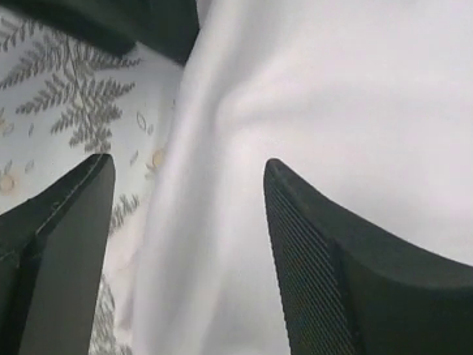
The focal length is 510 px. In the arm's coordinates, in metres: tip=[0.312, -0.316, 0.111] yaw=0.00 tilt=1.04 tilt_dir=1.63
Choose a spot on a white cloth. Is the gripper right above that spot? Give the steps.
White cloth: pixel (409, 46)
Spot straight below the gripper: (202, 174)
Gap right in the picture ~ 0.090 m
Gap up in the picture ~ 0.056 m
Picture right, in the arm's axes = (cos(yaw), sin(yaw)) = (cos(0.00), sin(0.00)) = (1.000, 0.000)
Picture up, in the arm's axes = (-sin(yaw), cos(yaw)) = (0.000, 1.000)
Move = gap right * picture right + gap up * picture up = 0.090 * (1.000, 0.000) + 0.056 * (0.000, 1.000) = (0.090, 0.056) m
New position = tip + move = (0.312, -0.316) + (0.090, 0.056) = (0.402, -0.260) m
Distance to move = sqrt(0.090**2 + 0.056**2) = 0.106 m
Lined up (within 0.02 m)? 0.106 >= 0.02, so no
